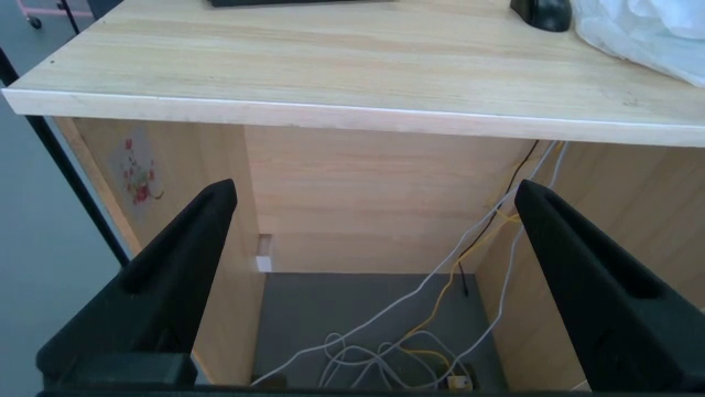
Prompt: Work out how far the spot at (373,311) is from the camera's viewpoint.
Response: The range from the camera to the spot at (373,311) is 114.2 centimetres.

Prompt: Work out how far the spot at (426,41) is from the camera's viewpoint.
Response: The range from the camera to the spot at (426,41) is 34.2 centimetres.

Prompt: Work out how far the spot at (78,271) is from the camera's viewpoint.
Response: The range from the camera to the spot at (78,271) is 126.8 centimetres.

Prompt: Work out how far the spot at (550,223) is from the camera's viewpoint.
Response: The range from the camera to the spot at (550,223) is 11.3 centimetres.

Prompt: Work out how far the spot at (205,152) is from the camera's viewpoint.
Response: The range from the camera to the spot at (205,152) is 56.6 centimetres.

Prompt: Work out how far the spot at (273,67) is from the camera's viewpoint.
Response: The range from the camera to the spot at (273,67) is 28.3 centimetres.

